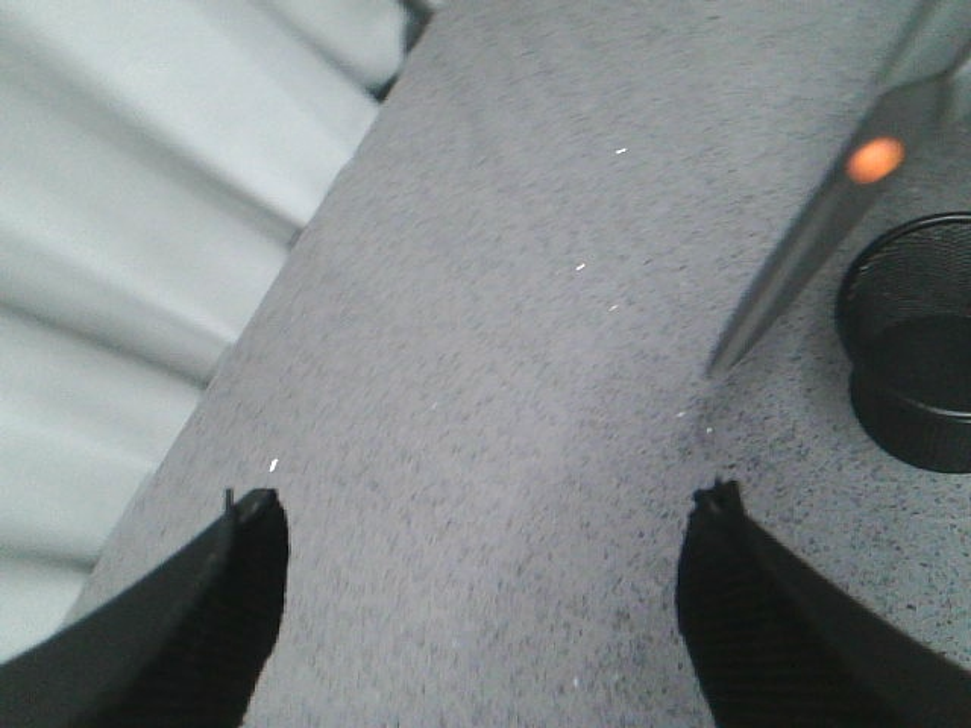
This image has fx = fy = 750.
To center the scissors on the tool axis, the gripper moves 0.11 m right and 0.07 m up.
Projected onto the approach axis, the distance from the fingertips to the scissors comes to 0.10 m.
